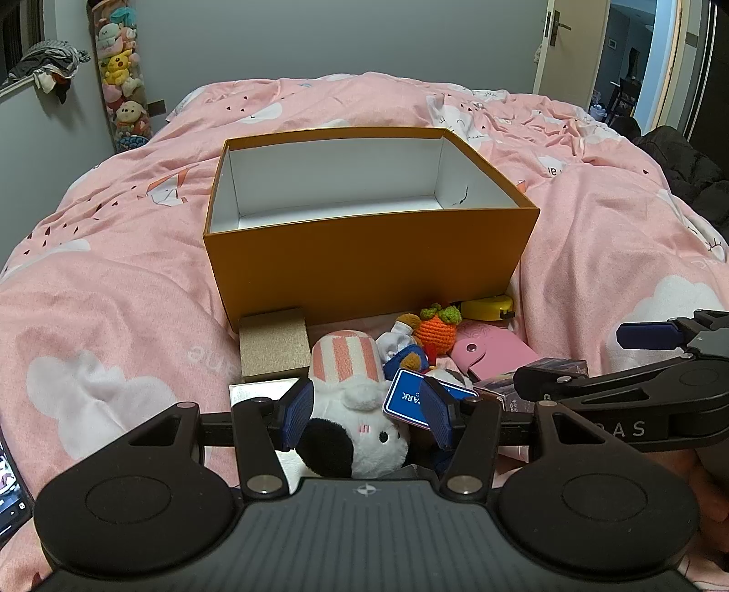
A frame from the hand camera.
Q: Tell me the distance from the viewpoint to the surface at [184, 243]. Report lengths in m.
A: The camera is 0.355 meters from the surface at [184, 243].
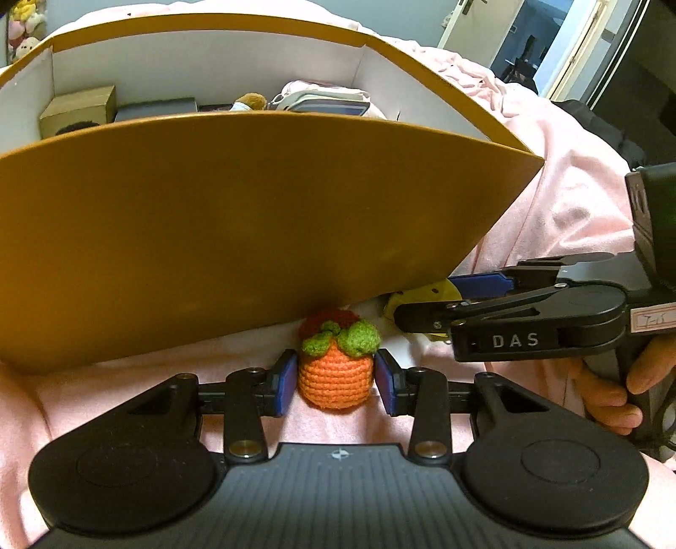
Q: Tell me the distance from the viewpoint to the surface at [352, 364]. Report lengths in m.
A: The camera is 0.139 meters from the surface at [352, 364].
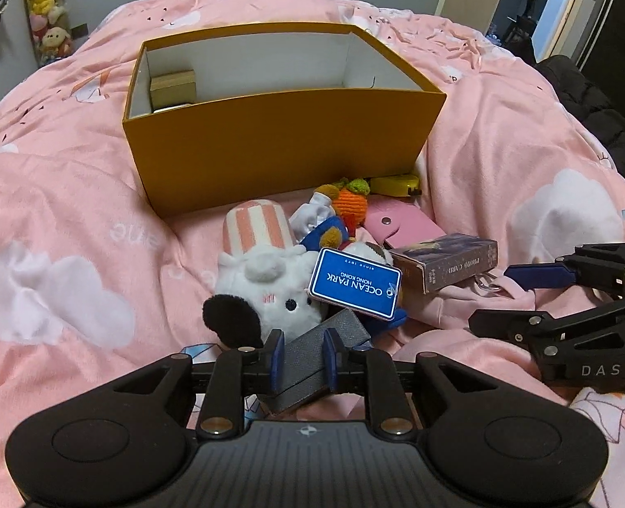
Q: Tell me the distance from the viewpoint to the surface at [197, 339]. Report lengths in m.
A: The camera is 0.197 meters from the surface at [197, 339].
